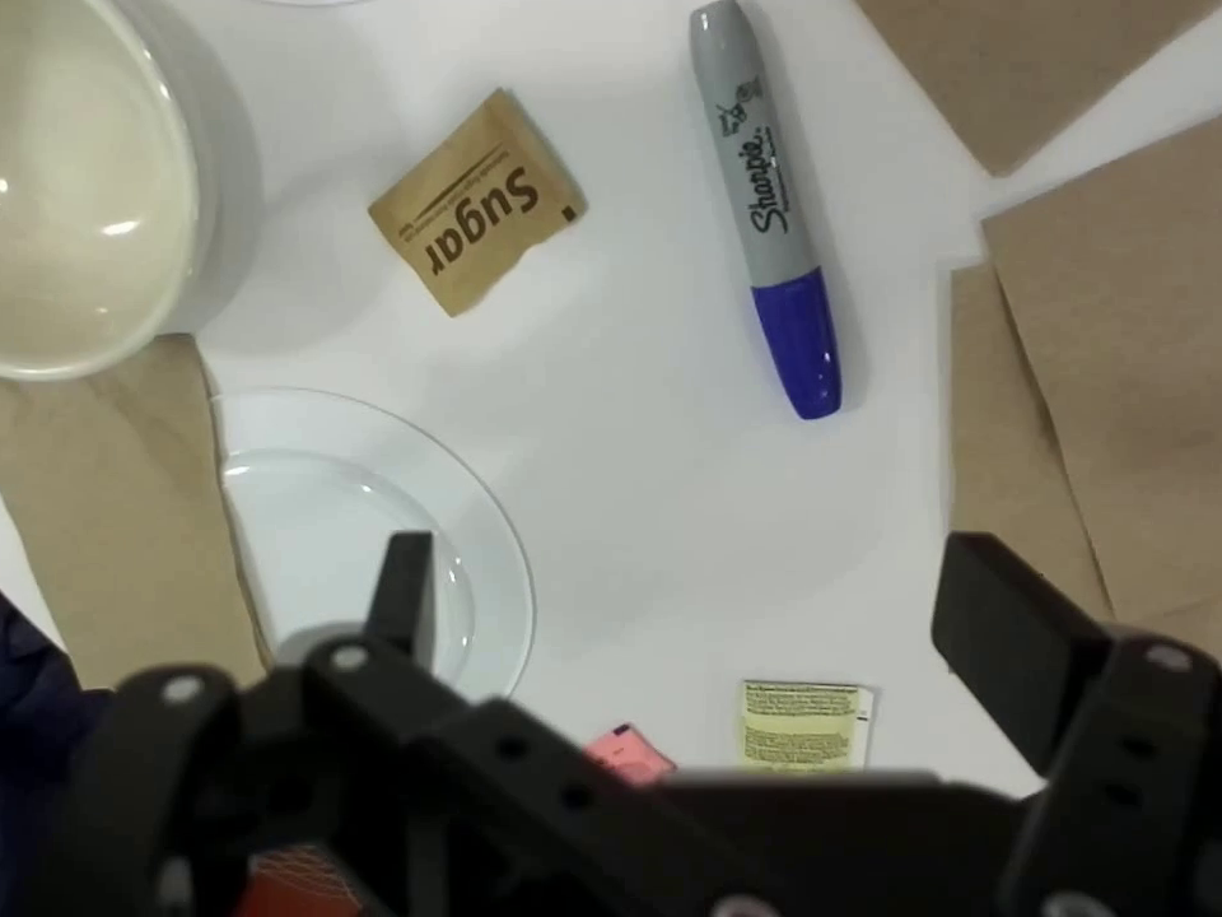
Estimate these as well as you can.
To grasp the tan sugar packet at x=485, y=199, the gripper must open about 6.1 cm.
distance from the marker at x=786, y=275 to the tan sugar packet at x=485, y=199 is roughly 10.1 cm
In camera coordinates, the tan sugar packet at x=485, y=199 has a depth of 31.1 cm.
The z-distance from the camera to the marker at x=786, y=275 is 29.9 cm.
